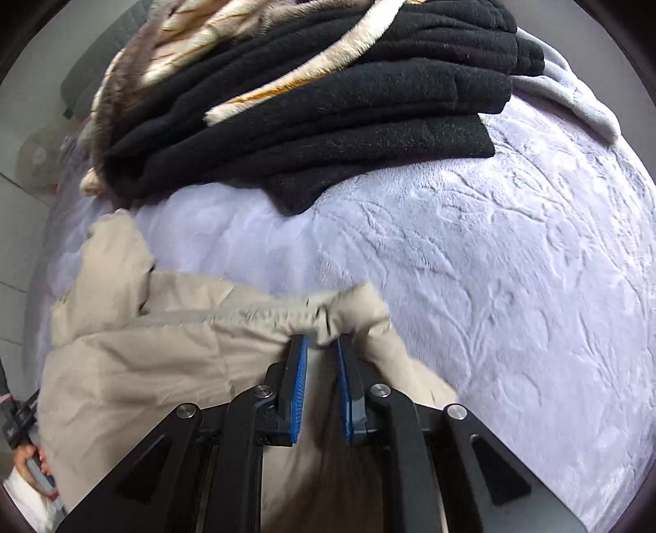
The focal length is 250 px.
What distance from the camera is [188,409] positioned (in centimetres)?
6.3

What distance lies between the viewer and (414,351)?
4.49 inches

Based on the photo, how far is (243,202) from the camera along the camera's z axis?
167 millimetres

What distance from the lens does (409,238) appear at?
0.429ft

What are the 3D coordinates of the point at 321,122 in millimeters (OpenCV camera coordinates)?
(-2, -92, 129)

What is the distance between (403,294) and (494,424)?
0.086 metres

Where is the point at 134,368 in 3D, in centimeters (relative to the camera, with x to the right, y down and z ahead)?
(-11.0, 5.3, 10.8)

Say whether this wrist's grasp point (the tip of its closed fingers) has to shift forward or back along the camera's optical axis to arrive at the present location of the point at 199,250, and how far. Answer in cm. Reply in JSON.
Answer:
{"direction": "forward", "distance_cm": 3.0}

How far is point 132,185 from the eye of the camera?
0.181m

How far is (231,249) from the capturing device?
15.6 centimetres

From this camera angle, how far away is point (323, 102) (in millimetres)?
120

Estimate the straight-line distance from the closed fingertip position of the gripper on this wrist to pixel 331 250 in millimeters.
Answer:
53

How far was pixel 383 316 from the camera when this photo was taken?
108 millimetres

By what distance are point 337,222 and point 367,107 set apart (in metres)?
0.073

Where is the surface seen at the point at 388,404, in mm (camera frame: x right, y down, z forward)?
(20, 39, 68)

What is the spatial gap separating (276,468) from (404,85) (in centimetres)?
20.8

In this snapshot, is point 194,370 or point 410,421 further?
point 194,370

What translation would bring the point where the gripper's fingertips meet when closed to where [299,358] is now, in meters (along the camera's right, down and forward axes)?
(-0.011, -0.005, -0.035)

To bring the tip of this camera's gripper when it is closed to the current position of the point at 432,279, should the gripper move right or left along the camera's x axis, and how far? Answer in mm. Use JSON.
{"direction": "right", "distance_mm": 54}

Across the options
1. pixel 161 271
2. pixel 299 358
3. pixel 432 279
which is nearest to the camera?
pixel 299 358

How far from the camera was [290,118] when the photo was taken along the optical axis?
0.126 metres

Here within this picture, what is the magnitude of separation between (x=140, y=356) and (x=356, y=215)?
0.500 ft

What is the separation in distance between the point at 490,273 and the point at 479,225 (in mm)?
28

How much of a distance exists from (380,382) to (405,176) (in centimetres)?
12.1

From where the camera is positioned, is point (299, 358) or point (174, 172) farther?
point (174, 172)

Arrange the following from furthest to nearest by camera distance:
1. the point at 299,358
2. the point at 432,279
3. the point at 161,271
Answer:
the point at 161,271 → the point at 432,279 → the point at 299,358

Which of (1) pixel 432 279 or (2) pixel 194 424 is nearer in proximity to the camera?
(2) pixel 194 424
